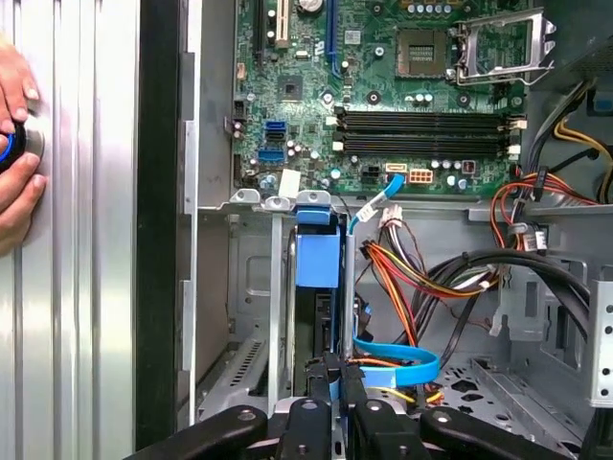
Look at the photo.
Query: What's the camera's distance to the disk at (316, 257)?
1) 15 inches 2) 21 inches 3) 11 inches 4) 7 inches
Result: 4
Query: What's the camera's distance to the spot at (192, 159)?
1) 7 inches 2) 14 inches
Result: 1
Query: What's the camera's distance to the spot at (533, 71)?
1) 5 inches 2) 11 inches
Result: 2
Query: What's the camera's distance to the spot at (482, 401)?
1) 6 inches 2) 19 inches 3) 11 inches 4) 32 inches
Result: 3
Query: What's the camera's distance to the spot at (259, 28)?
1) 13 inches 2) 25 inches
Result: 1
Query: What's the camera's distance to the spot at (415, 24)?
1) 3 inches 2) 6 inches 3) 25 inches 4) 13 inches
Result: 4
